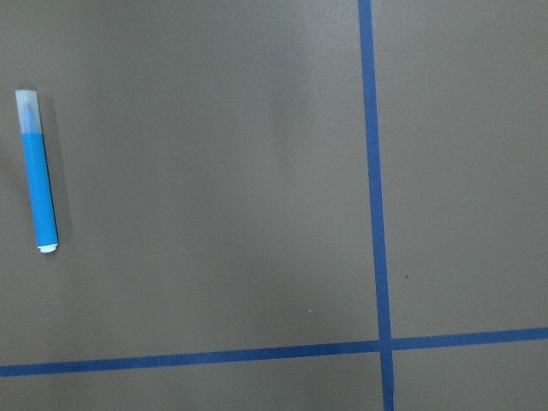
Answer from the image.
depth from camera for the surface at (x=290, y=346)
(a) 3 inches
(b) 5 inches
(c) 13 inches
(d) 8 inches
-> c
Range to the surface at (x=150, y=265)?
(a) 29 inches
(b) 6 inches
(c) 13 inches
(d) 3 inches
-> c
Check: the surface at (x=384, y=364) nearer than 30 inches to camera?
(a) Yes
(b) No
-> a
